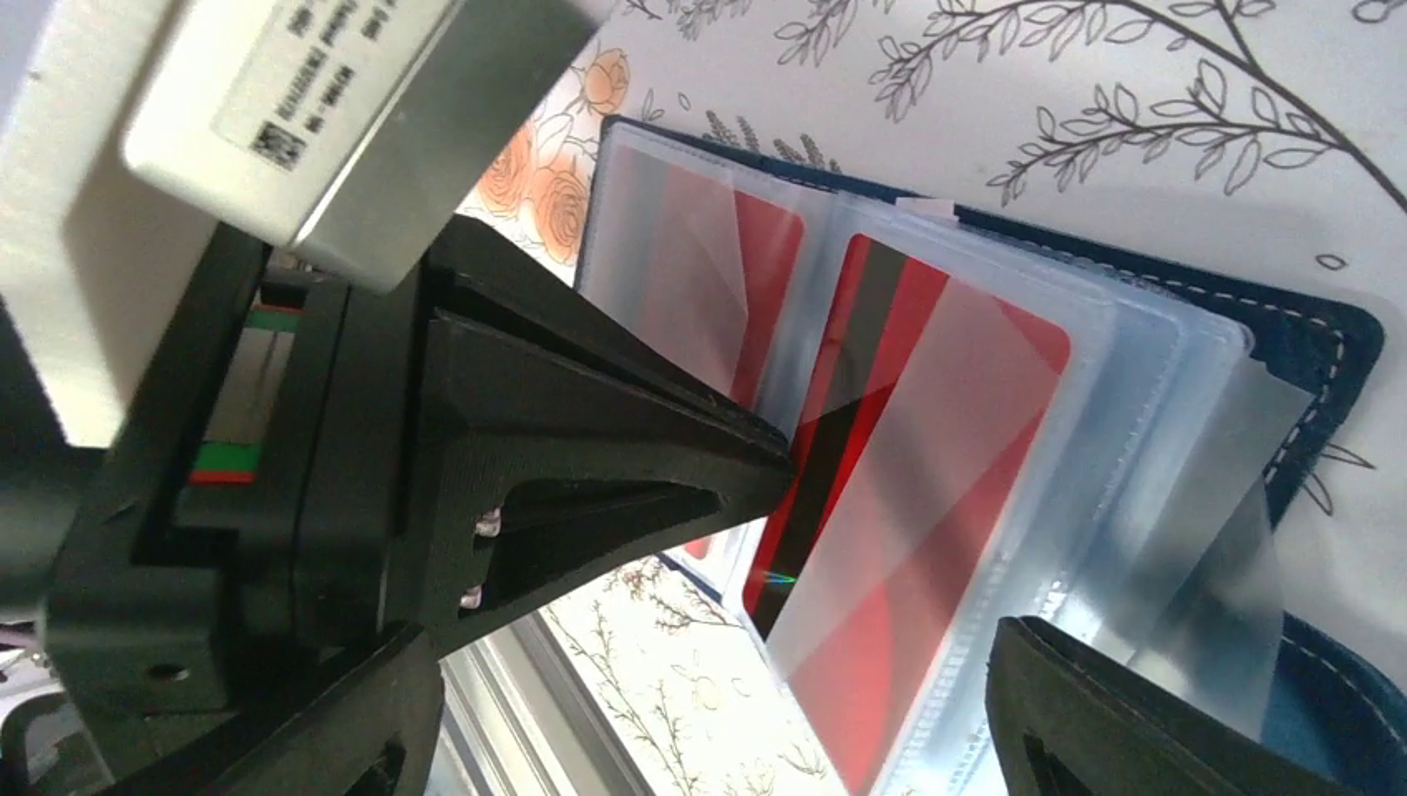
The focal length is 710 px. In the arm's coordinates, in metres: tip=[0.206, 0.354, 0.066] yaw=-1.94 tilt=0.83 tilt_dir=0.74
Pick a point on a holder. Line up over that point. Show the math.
Holder: at (1328, 332)
Going straight down, the gripper lands at: (881, 583)
Offset right in the picture ≈ 0.054 m
Offset up in the picture ≈ 0.042 m
Picture right, in the arm's axes = (cos(yaw), sin(yaw)) = (cos(-1.94), sin(-1.94)) = (-0.361, -0.933)
Picture up, in the arm's axes = (-sin(yaw), cos(yaw)) = (0.933, -0.361)
Move = offset right · picture right + offset up · picture up = 0.054 · (-0.361, -0.933) + 0.042 · (0.933, -0.361) = (0.020, -0.066) m
Target = tip + move = (0.206, 0.354) + (0.020, -0.066) = (0.226, 0.288) m
Length of the move = √(0.020² + (-0.066)²) = 0.069 m
Lined up already (within 0.02 m)? 0.069 ≥ 0.02, so no
